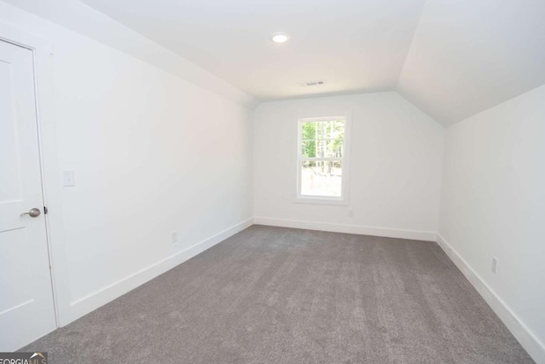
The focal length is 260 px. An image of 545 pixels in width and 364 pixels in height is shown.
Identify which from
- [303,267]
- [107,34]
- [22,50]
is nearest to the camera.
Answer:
[22,50]

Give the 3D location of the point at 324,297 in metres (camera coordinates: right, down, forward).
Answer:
(0.49, 1.09, 2.44)

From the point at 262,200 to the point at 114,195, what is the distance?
3.07 metres

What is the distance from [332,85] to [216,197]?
7.99ft

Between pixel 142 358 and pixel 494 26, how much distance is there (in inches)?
118

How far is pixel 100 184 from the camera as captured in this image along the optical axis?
2246 mm

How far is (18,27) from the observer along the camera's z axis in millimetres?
1677

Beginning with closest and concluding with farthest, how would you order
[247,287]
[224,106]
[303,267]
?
[247,287]
[303,267]
[224,106]

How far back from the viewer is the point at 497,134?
2371 mm

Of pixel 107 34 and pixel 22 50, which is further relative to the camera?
pixel 107 34

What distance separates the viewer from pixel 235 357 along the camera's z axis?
5.53 ft

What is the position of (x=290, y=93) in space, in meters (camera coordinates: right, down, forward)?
(0.29, -1.47, 4.31)

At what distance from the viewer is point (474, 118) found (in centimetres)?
290

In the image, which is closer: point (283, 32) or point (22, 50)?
point (22, 50)

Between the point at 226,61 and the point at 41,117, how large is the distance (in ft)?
5.87

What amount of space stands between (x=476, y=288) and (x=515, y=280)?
689 millimetres

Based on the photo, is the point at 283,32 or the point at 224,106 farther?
the point at 224,106

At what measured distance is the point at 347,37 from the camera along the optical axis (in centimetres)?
232

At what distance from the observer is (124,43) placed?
2.31 metres

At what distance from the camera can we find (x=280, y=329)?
6.46 ft

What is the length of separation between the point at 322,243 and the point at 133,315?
271 cm

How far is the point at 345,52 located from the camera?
2.64 metres

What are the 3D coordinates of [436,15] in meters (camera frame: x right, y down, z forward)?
(1.14, -1.16, 1.79)
